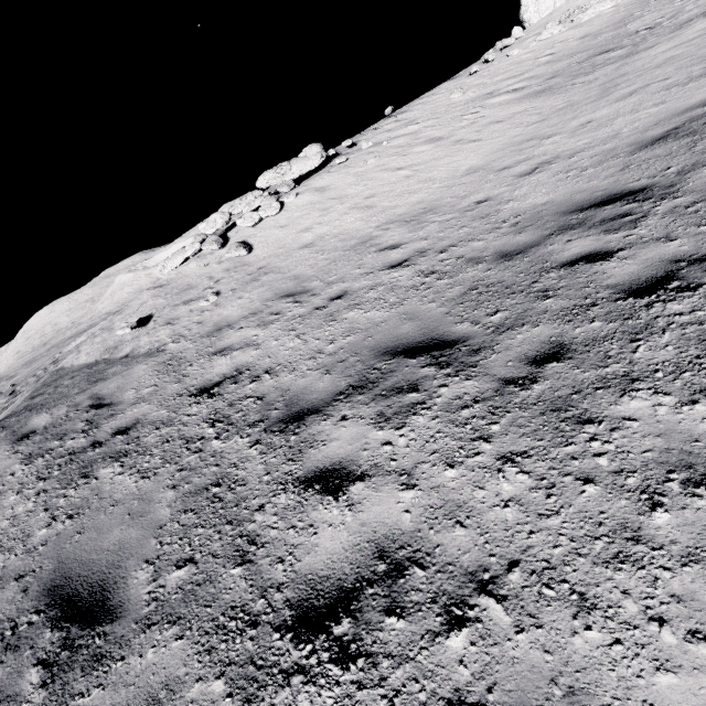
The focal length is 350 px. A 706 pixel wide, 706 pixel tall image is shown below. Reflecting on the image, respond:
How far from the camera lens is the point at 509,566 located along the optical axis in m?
2.09

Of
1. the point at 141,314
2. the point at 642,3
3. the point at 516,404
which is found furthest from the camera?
the point at 642,3

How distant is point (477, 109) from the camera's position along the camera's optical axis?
1405 cm

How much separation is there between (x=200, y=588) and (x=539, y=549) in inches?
99.9

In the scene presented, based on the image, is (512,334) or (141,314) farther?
(141,314)

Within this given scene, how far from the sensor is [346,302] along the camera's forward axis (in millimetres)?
6355

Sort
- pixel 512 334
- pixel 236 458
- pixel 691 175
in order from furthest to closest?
pixel 691 175, pixel 236 458, pixel 512 334

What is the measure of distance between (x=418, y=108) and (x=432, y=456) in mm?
20262

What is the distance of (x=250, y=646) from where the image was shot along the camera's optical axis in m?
2.32

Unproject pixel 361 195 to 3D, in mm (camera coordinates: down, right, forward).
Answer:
(-5065, 267, 11375)

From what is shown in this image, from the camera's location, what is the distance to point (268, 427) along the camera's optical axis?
4.29m

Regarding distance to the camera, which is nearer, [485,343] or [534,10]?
[485,343]

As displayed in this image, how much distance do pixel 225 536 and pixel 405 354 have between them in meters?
2.70

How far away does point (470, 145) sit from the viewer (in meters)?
11.6

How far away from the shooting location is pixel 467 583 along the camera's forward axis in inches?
83.2

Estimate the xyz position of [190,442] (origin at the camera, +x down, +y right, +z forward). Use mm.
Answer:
(1194, -2161, 4688)

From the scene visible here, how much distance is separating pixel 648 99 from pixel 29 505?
14.4m

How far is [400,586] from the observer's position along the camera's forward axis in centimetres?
225

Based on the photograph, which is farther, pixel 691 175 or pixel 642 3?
pixel 642 3

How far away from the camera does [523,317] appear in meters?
3.98

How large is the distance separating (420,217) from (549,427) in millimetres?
7106

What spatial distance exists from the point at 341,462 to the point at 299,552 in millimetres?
828

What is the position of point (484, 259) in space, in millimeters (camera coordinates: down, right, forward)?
(-1510, 2136, 5719)
